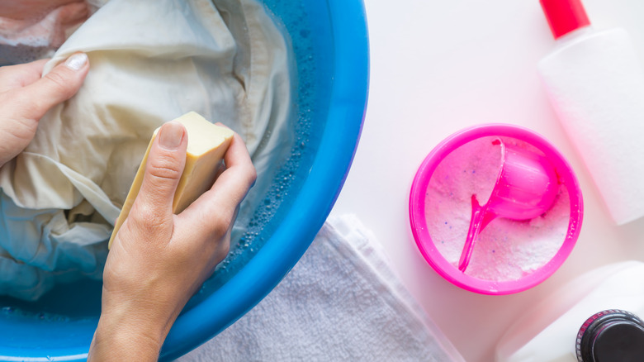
Determine the length of the pink scoop located at (513, 193). 102 mm
Need depth of the pink scoop located at (513, 193) from the camera. 518 mm
